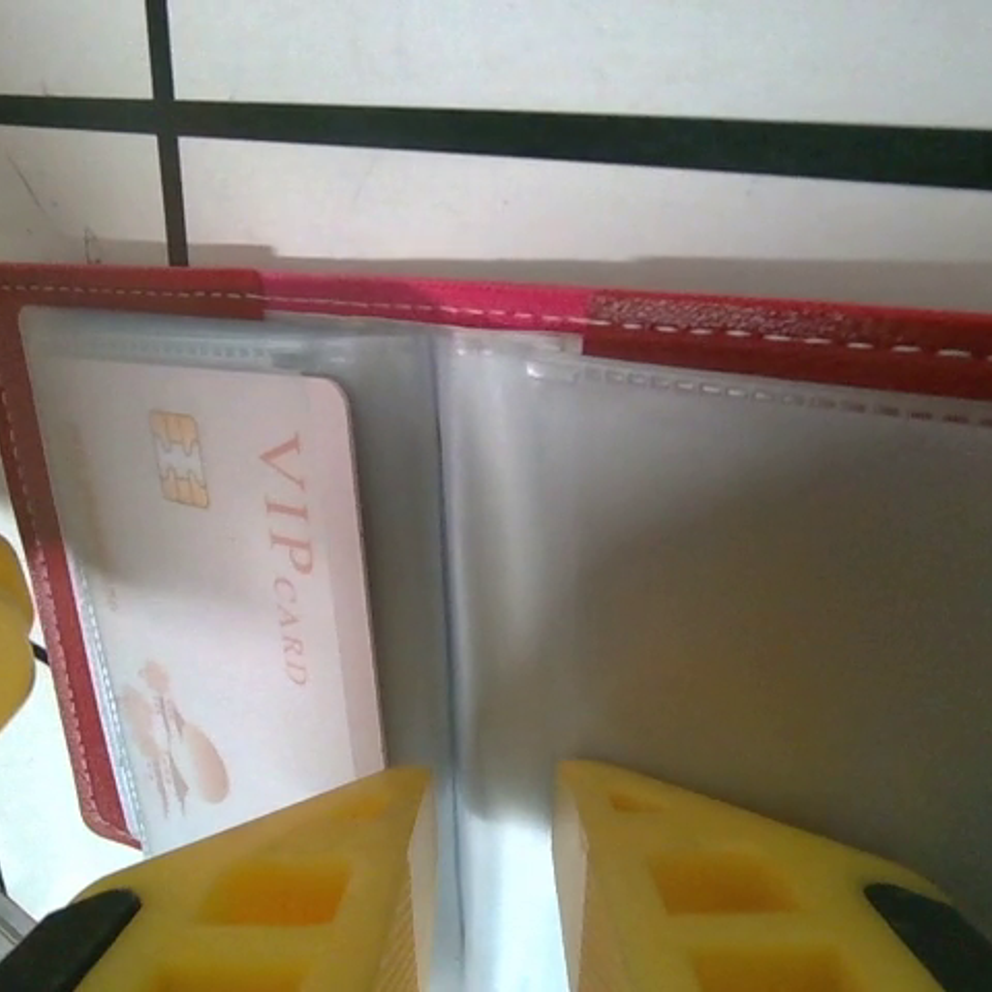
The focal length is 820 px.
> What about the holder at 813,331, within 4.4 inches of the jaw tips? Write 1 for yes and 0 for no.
1
